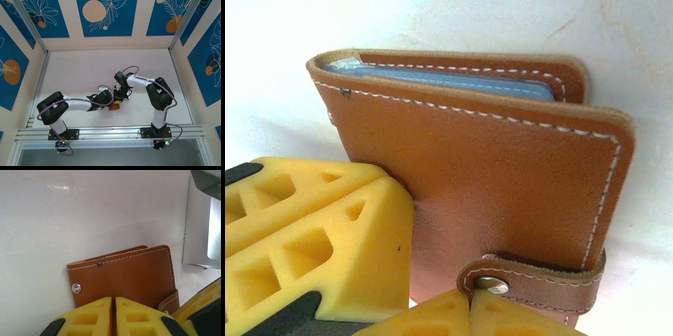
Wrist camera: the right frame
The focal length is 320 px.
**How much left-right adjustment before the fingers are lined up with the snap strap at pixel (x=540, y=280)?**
Right by 0.7 inches.

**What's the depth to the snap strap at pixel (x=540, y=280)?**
~3.2 inches.

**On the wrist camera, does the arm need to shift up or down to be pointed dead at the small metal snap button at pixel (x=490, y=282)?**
Up.

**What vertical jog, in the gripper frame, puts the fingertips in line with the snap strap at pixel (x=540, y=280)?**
Up by 0.6 inches.

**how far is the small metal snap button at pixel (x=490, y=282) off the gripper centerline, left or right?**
Right by 0.2 inches.

